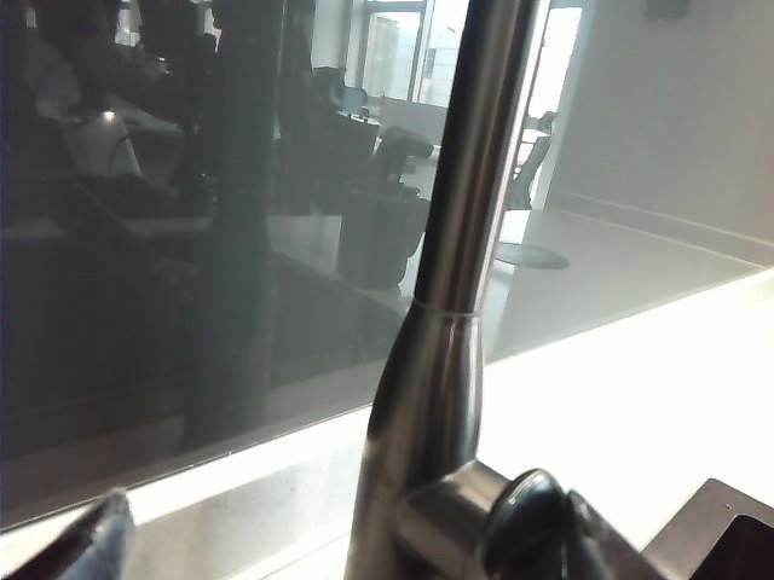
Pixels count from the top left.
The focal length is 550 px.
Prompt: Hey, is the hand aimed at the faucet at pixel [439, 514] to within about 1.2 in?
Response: No.

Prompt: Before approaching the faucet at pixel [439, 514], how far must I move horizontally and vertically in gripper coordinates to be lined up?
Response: Right: 0.9 in, then down: 2.7 in.

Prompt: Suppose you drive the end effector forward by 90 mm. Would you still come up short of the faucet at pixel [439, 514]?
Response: No.

